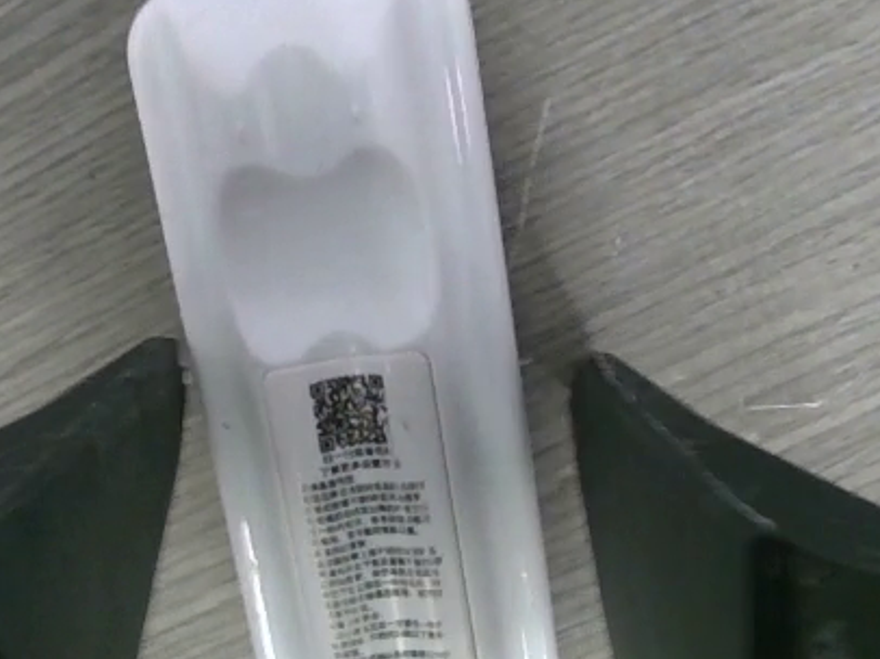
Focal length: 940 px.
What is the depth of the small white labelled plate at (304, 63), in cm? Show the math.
Physical size ≈ 4.7 cm
Edge pixels: (205, 403), (515, 351)
Size in pixels = √((515 - 205)² + (403 - 351)²) = 314 px
Depth = focal length · physical size / size in pixels = 940 · 4.7 / 314 = 14.1 cm
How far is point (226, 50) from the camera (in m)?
0.132
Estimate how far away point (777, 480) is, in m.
0.092
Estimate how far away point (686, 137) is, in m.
0.146
